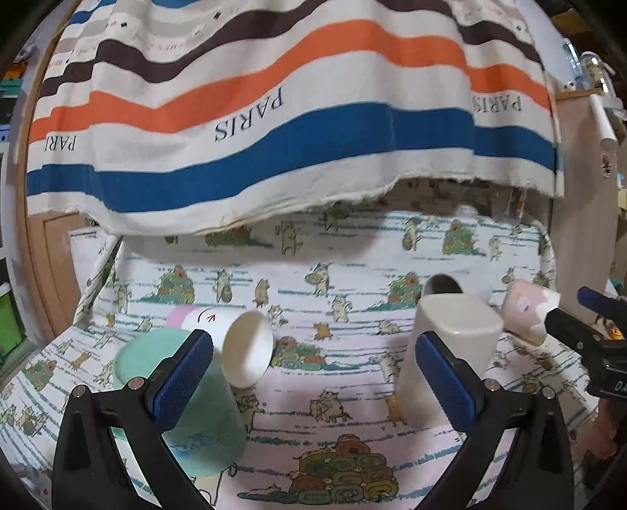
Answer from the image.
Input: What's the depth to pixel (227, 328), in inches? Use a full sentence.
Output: The depth of pixel (227, 328) is 7.4 in.
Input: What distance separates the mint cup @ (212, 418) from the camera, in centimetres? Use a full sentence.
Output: Seen from the camera, the mint cup @ (212, 418) lies at a depth of 11.3 cm.
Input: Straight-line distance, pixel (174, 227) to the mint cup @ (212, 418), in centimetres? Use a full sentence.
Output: From pixel (174, 227) to the mint cup @ (212, 418) it is 25.4 cm.
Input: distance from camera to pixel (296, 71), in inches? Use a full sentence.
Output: Pixel (296, 71) is at a depth of 9.1 in.
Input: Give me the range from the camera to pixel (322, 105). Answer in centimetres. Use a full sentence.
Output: Pixel (322, 105) sits 22.8 cm from the camera.
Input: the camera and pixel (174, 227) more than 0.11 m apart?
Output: yes
